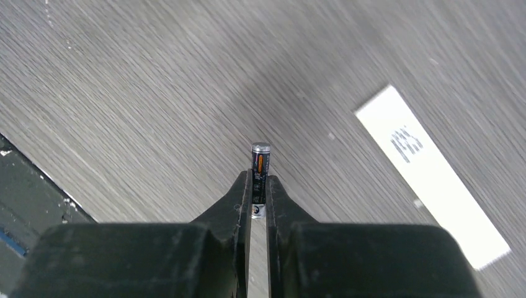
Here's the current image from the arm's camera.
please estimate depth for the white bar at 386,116 Its depth is about 17.5 centimetres.
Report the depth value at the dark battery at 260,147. Close to 14.5 centimetres.
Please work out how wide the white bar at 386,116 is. I'd estimate 2.9 centimetres.
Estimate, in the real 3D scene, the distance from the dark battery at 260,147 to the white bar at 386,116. Approximately 8.9 centimetres.
